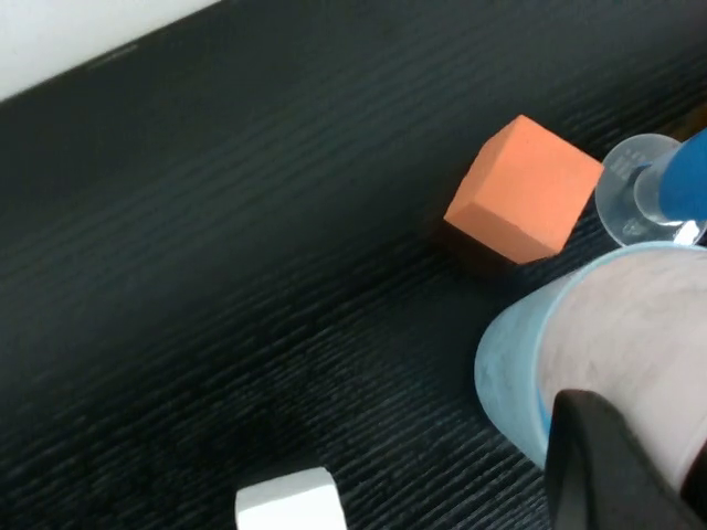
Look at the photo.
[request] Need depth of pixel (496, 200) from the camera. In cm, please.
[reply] 24.3
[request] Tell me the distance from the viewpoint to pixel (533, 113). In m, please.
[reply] 0.300
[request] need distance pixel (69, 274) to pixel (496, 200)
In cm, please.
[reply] 16.5
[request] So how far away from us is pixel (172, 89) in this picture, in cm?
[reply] 27.9
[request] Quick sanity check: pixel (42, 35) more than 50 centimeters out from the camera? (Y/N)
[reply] N.
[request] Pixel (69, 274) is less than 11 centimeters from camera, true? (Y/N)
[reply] N.
